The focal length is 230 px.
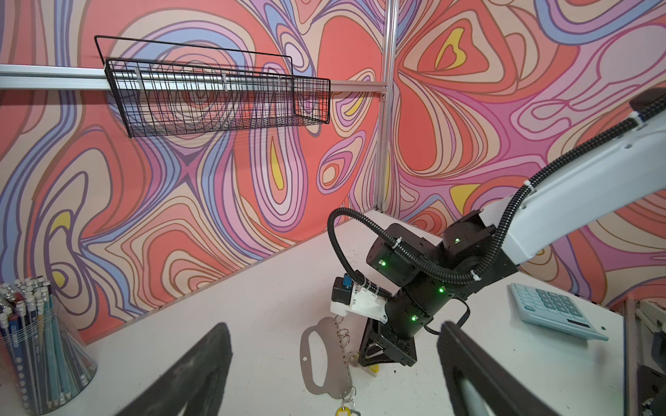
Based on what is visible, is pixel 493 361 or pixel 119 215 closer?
pixel 493 361

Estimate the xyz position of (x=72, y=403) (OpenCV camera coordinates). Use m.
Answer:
(-0.425, 0.300, 0.376)

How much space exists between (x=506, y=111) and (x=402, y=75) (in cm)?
35.8

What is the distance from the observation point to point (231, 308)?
539 mm

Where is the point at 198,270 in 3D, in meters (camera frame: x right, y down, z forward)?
(-0.359, 0.162, 0.611)

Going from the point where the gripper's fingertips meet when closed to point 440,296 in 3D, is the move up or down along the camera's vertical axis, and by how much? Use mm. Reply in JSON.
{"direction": "down", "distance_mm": 67}

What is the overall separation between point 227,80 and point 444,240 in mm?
530

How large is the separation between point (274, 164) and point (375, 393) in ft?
1.838

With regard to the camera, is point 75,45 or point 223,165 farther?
point 223,165

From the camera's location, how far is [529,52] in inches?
22.39

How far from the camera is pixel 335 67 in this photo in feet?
2.413

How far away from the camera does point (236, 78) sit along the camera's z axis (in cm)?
52.7

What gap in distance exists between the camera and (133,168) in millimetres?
479

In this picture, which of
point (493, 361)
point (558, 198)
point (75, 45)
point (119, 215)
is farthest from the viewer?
point (119, 215)

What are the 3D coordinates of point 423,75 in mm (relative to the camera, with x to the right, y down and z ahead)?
(293, -401, 775)

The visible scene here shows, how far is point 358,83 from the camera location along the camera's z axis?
0.784 metres

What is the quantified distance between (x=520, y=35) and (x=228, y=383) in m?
0.944

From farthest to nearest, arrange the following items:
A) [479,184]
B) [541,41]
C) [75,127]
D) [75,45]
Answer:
[479,184]
[541,41]
[75,127]
[75,45]

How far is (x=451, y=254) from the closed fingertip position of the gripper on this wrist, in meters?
0.253

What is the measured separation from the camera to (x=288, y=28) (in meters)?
0.614

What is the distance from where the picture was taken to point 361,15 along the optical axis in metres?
0.743

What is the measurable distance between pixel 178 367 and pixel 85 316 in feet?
2.118

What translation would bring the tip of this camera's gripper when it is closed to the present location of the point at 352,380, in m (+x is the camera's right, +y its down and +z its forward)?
(0.030, 0.232, 0.305)

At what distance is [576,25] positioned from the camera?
1.643 feet

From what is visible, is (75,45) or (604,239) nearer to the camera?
(75,45)

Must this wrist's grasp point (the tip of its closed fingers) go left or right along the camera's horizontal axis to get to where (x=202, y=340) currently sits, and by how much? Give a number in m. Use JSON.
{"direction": "left", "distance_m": 0.045}

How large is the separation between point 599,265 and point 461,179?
0.378 meters
